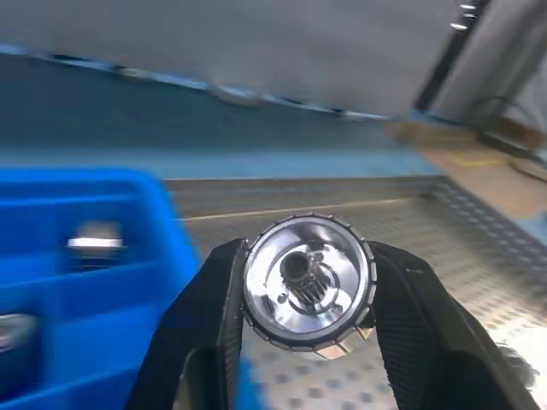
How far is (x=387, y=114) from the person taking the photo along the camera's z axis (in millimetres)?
769

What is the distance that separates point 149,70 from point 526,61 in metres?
0.954

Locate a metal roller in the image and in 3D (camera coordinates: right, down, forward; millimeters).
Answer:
[307, 284], at (9, 21, 92)

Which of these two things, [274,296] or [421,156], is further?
[421,156]

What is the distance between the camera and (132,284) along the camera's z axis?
184mm

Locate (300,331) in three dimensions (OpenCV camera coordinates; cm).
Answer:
(0.7, 3.2, 8.6)

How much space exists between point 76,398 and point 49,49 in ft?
1.562

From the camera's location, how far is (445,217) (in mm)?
449

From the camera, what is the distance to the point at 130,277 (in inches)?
7.23

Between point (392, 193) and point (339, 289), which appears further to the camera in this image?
point (392, 193)

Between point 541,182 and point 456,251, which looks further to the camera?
point 541,182

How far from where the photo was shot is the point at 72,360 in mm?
157

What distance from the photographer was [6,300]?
0.502ft

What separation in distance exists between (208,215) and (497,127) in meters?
0.983

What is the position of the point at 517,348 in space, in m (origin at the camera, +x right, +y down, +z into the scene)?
(0.205, 0.118, 0.281)

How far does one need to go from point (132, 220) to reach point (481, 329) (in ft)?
0.648

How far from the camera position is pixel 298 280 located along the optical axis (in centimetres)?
9.4

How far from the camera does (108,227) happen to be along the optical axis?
199 mm
